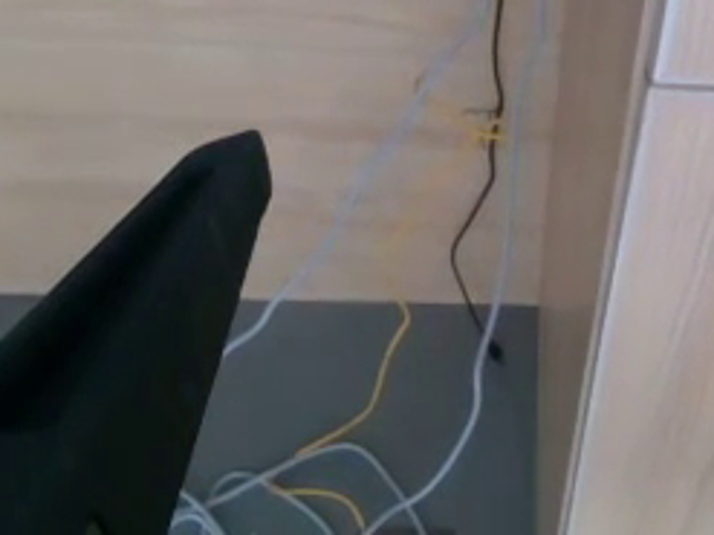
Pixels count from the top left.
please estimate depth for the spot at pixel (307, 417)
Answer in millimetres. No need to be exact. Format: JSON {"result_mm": 1263}
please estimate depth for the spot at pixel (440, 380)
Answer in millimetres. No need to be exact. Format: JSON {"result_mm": 1262}
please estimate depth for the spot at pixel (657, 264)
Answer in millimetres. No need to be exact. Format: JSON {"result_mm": 471}
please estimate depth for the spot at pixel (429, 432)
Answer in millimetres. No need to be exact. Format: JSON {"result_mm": 1225}
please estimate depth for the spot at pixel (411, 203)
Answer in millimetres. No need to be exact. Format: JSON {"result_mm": 1189}
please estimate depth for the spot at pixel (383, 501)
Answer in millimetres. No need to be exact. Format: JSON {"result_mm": 1188}
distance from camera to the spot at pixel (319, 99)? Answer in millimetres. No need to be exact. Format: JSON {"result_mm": 1086}
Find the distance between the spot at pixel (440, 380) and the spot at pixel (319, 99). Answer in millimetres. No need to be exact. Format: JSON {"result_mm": 396}
